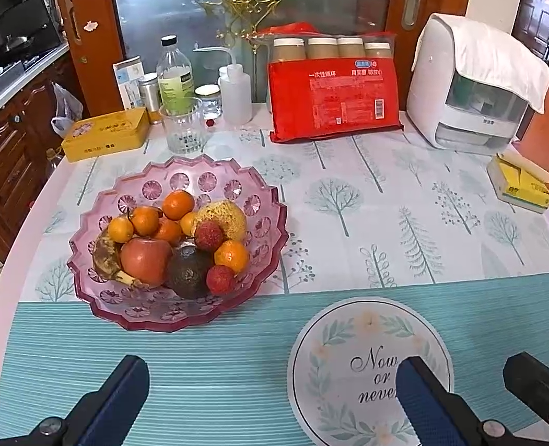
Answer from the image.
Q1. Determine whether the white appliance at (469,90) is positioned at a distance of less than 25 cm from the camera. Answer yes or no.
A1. no

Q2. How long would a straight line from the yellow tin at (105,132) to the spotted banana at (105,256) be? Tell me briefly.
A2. Just about 35.9 cm.

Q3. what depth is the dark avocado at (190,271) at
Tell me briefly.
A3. 33.8 cm from the camera.

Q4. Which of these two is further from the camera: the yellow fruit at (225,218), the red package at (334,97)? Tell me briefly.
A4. The red package is further.

